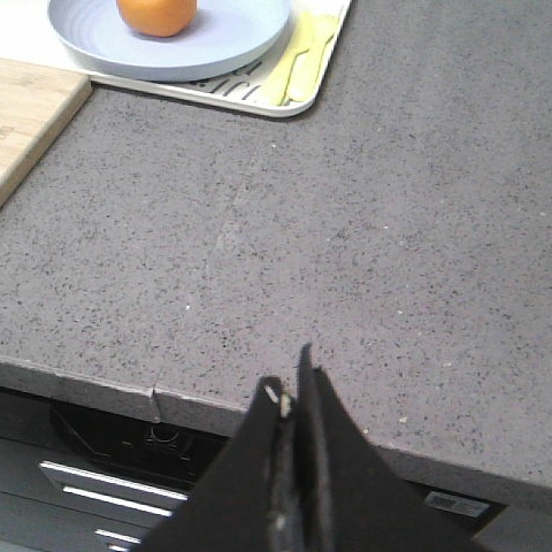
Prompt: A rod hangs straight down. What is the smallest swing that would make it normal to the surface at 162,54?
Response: 0 degrees

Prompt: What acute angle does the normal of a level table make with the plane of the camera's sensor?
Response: 52 degrees

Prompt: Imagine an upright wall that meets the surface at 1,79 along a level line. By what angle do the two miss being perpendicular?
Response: 1 degree

